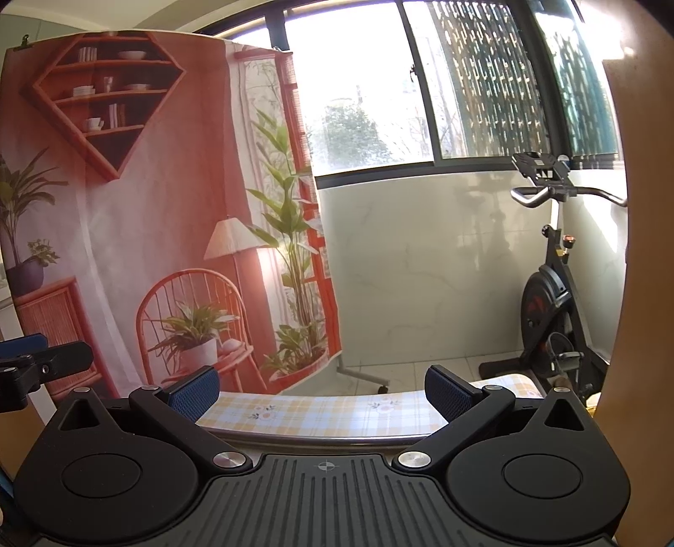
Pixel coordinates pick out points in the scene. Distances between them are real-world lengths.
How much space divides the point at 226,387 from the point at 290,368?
0.328m

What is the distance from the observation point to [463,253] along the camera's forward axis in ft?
4.760

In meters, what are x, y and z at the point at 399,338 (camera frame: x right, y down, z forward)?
(0.410, 0.234, 1.625)

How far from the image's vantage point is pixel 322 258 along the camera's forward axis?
141.9 centimetres

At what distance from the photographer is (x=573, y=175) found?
3.220 feet

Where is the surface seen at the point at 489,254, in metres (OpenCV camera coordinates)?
(0.842, -0.204, 1.425)

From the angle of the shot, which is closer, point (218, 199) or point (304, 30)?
point (218, 199)

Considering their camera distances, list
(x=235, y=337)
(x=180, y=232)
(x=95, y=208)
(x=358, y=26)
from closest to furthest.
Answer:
(x=95, y=208), (x=180, y=232), (x=235, y=337), (x=358, y=26)

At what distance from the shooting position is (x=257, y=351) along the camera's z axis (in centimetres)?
118.5

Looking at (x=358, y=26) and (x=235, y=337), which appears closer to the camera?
(x=235, y=337)

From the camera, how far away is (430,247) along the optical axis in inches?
58.12

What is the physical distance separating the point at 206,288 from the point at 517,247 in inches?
57.36

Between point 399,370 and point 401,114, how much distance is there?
1.361m

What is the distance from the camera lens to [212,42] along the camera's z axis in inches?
33.89

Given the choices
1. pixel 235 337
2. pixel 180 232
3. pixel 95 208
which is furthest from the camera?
pixel 235 337

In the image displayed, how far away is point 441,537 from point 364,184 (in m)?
1.538

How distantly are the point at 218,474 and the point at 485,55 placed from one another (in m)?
2.072

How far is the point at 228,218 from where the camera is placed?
104.3cm

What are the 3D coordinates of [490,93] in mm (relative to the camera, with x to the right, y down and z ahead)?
(948, -1136, 1313)

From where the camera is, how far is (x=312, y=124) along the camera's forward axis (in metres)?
1.508

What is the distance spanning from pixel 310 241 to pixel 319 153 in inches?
21.86

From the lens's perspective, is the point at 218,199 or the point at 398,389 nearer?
the point at 218,199

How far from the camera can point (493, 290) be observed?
146.2cm
